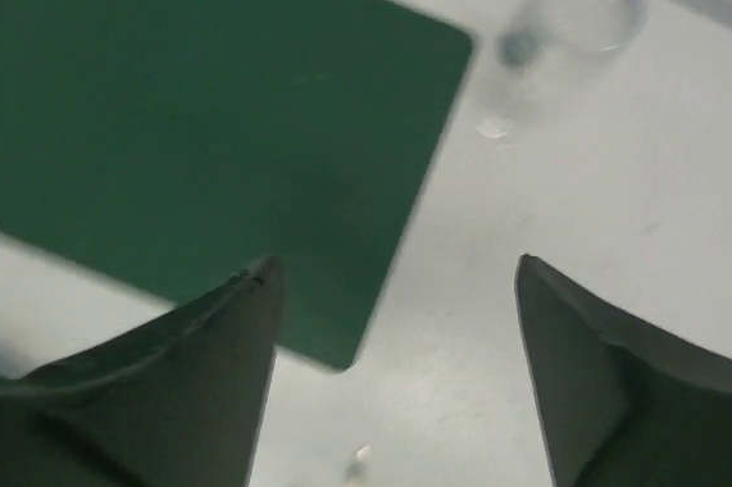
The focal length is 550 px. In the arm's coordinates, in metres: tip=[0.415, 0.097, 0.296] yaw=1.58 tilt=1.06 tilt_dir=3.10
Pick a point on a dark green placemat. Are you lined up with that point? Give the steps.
Dark green placemat: pixel (145, 95)
Going straight down, the gripper lands at: (364, 279)
Gap right in the picture: about -0.174 m
Gap up in the picture: about 0.143 m
Picture right, in the arm's axes = (cos(yaw), sin(yaw)) = (cos(1.58), sin(1.58)) = (-0.009, 1.000)
Picture up, in the arm's axes = (-sin(yaw), cos(yaw)) = (-1.000, -0.009)
Move = gap right * picture right + gap up * picture up = -0.174 * (-0.009, 1.000) + 0.143 * (-1.000, -0.009) = (-0.141, -0.175) m
Goal = tip + move = (0.415, 0.097) + (-0.141, -0.175) = (0.274, -0.078) m
Distance to move = sqrt((-0.141)^2 + (-0.175)^2) = 0.225 m
Lined up (within 0.02 m)? 0.225 >= 0.02, so no
